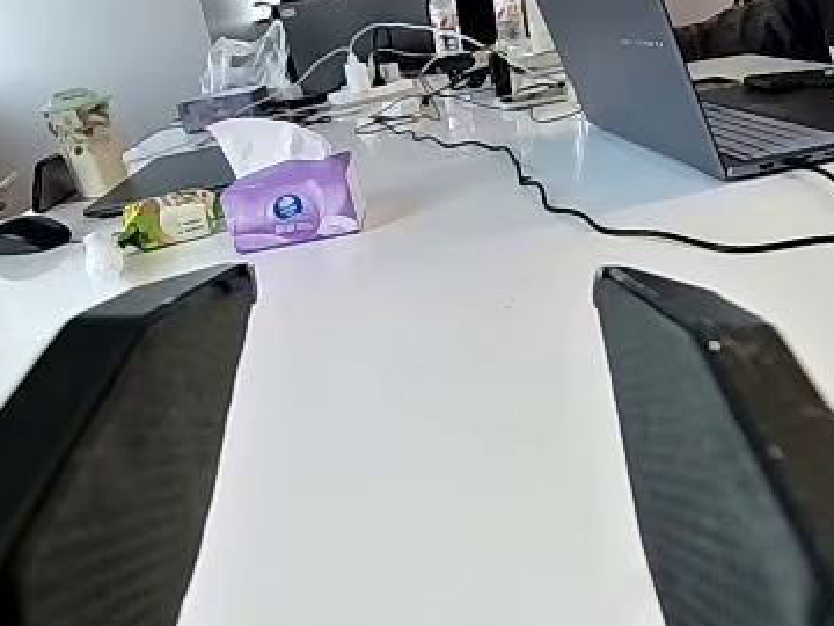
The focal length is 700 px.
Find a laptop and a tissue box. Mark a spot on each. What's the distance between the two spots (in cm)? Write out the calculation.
Laptop: pixel (823, 128), depth ≈ 68.6 cm
Tissue box: pixel (293, 202), depth ≈ 65.9 cm
Difference across the image ≈ 51.8 cm
Depth difference = 68.6 - 65.9 = 2.7 cm
Distance = √(difference across the image² + depth difference²) = √(51.8² + 2.7²) = 51.9 cm
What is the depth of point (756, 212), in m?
0.537
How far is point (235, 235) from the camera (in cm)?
66.7
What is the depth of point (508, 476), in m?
0.308
